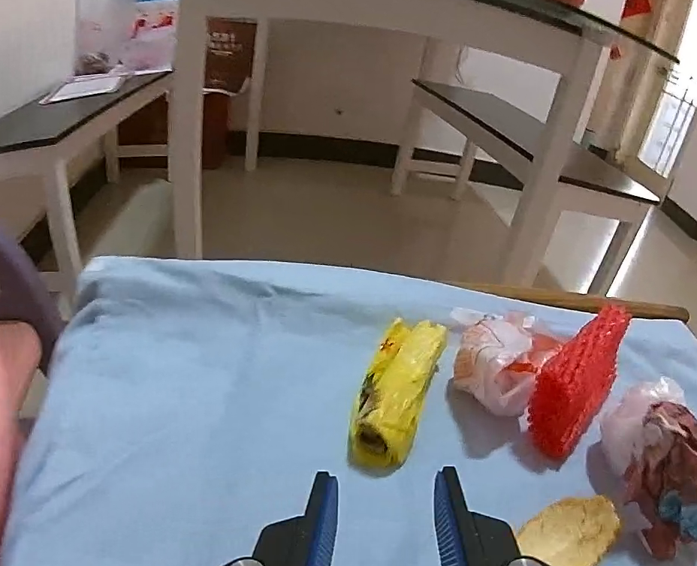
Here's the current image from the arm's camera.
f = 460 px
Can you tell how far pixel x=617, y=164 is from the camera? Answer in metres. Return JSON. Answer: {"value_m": 3.02}
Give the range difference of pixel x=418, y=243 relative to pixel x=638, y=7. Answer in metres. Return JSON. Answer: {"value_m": -0.97}
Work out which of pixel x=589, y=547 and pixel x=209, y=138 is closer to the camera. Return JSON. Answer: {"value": "pixel x=589, y=547"}
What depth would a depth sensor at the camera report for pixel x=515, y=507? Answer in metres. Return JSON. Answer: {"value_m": 0.20}
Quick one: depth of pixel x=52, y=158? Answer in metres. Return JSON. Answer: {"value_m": 0.69}
